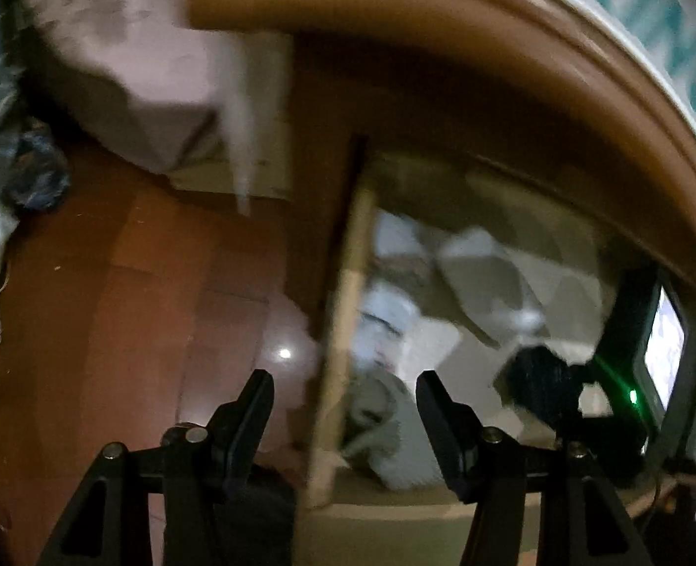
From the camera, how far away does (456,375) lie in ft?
0.77

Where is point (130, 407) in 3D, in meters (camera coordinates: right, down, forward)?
(-0.390, 0.219, 0.405)

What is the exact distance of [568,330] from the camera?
262 mm

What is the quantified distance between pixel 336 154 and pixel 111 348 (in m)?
0.55

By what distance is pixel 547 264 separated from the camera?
27.6 centimetres

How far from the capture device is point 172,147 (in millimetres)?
363

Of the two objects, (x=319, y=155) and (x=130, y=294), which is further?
(x=130, y=294)

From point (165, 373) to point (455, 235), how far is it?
0.49m

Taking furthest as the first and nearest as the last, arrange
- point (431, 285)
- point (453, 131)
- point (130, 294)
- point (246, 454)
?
1. point (130, 294)
2. point (431, 285)
3. point (453, 131)
4. point (246, 454)

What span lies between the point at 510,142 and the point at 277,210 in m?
0.48

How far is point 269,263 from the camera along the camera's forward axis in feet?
1.68

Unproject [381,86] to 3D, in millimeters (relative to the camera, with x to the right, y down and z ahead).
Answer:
(12, -69, 91)

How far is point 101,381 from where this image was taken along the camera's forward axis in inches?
15.96

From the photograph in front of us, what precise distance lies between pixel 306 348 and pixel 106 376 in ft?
1.28

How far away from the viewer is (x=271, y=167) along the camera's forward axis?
45.0 cm

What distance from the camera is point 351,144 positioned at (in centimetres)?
13.3

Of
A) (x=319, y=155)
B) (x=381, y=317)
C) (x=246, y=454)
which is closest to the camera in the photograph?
(x=246, y=454)

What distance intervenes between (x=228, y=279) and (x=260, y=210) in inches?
5.52

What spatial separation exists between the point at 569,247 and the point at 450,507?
0.30m

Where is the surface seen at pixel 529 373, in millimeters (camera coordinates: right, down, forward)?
(145, 71, 203)

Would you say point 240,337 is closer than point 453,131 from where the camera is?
No

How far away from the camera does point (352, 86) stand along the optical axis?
0.09 meters

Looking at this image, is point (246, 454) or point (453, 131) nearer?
point (246, 454)
